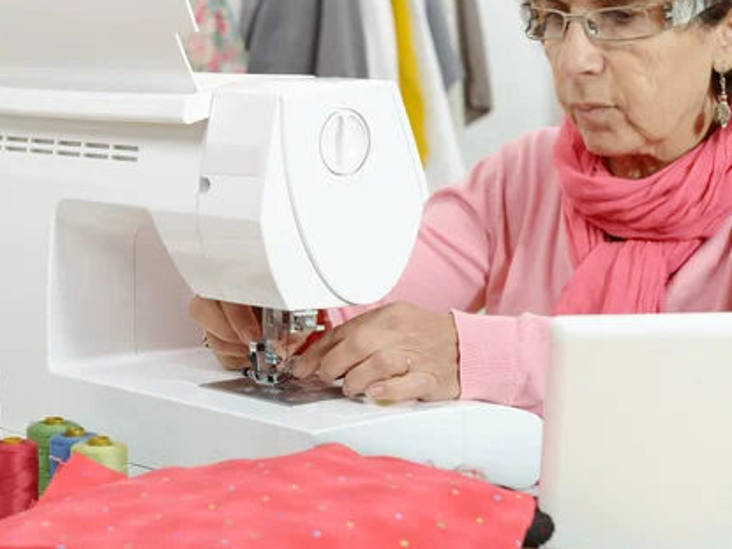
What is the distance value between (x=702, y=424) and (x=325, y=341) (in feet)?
1.82

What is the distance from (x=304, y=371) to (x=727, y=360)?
0.57m

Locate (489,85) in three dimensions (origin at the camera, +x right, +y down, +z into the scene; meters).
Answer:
(0.26, -0.40, 3.04)

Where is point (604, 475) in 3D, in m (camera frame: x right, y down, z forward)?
(0.17, 0.15, 1.03)

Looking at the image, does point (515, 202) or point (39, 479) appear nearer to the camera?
point (39, 479)

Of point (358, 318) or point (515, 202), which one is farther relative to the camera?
point (515, 202)

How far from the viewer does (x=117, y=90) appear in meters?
1.49

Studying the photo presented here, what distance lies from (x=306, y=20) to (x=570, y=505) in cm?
198

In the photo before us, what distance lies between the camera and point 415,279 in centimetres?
200

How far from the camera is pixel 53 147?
5.08 feet

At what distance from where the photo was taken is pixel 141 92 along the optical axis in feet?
4.79

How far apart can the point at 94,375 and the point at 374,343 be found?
32 cm

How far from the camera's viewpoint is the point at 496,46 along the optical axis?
313 cm

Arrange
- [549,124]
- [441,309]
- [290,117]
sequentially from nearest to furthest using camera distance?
[290,117] → [441,309] → [549,124]

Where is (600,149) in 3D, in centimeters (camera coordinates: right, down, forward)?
(30, -16, 183)

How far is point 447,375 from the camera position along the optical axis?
1474mm

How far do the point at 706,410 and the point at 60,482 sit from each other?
52cm

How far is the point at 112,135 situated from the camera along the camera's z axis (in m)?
1.48

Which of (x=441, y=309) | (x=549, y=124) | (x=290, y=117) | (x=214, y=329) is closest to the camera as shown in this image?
(x=290, y=117)

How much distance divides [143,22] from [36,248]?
0.30 meters

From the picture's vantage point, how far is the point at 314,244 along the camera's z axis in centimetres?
134

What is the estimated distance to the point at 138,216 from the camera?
1.49 m

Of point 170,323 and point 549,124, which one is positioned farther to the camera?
point 549,124
